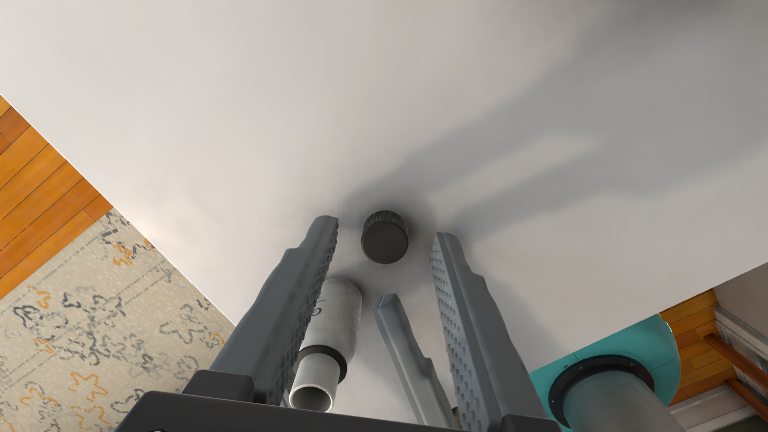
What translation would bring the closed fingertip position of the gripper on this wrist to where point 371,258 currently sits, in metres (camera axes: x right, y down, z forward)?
(-0.007, 0.009, -0.001)

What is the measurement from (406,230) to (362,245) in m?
0.023

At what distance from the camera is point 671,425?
1.692 feet

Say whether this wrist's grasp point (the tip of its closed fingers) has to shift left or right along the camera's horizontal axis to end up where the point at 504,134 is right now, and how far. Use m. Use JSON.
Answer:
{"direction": "right", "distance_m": 0.056}

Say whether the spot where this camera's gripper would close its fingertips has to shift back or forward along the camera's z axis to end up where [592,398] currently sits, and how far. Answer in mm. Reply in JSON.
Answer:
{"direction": "forward", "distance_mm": 417}

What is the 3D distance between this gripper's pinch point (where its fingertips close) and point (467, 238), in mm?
45

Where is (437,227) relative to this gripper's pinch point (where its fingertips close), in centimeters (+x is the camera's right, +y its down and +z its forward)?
(2.7, -0.6, 0.9)

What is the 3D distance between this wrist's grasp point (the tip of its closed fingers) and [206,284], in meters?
0.107

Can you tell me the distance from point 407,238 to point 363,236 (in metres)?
0.021

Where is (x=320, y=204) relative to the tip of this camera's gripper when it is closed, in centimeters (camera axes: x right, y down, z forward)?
(-3.3, -1.8, 0.6)

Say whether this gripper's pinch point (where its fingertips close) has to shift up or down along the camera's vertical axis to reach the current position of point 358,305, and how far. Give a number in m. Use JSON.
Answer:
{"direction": "down", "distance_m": 0.035}

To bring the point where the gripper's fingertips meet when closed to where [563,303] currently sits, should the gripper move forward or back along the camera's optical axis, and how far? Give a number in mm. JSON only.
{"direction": "forward", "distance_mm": 24}

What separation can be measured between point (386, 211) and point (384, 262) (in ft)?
0.084

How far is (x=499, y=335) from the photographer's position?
9.9 cm

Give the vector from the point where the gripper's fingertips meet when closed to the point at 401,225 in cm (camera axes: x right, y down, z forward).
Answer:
(0.8, -0.7, -0.5)

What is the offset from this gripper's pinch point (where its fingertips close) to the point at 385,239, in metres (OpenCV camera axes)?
(0.000, 0.000, -0.005)

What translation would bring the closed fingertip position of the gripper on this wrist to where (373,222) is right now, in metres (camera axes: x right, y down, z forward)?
(-0.005, -0.009, -0.006)

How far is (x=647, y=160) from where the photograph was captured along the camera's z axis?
0.163 meters

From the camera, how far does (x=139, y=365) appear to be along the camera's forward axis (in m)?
1.171

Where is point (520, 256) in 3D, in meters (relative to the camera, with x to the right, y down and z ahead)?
(0.073, 0.022, 0.182)
